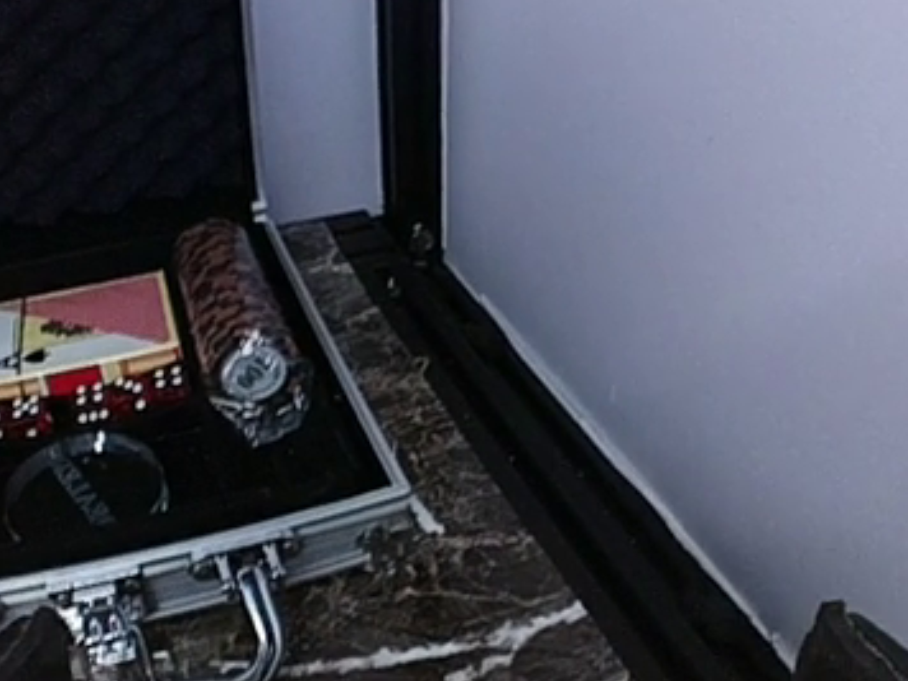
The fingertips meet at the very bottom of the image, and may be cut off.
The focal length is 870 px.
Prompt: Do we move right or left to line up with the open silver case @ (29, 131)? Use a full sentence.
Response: In the photo, the open silver case is found to the left of the gripper.

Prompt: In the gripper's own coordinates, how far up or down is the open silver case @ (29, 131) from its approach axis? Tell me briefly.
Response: Go 2.4 cm down.

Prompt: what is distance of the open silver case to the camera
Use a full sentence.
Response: Along the camera's viewing axis, the open silver case is 35.2 cm out.

